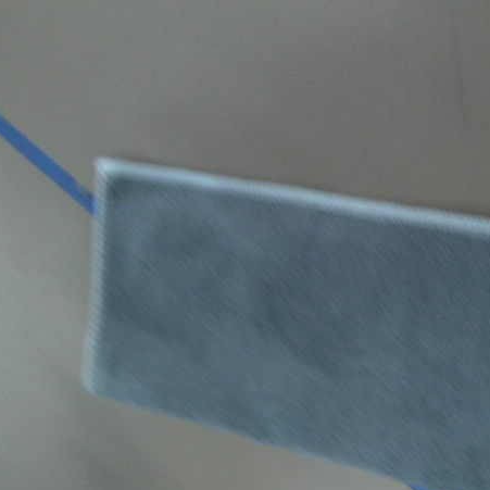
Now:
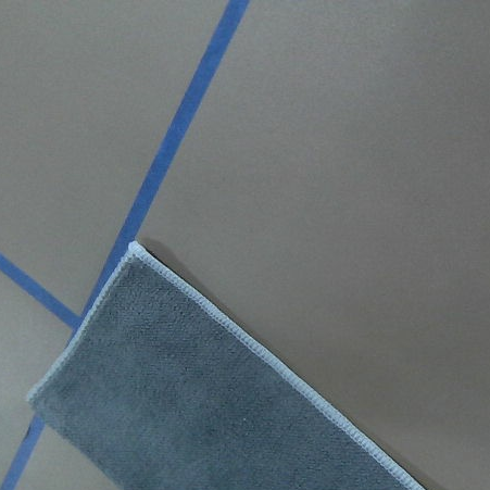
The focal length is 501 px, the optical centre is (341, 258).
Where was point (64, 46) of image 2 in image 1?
out of view
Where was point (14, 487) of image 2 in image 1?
out of view
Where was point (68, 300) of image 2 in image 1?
out of view
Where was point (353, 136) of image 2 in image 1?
out of view
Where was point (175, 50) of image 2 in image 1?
out of view
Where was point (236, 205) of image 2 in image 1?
out of view
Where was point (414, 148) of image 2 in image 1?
out of view
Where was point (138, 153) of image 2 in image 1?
out of view
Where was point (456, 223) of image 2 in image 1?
out of view
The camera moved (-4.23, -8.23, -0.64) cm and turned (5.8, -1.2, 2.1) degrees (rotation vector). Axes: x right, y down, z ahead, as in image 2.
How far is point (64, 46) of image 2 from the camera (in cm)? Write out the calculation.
Same point in image 1: out of view, so can't triangulate
Estimated depth ≈ 28.4 cm
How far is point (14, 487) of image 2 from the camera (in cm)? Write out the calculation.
Same point in image 1: out of view, so can't triangulate
Estimated depth ≈ 35.0 cm
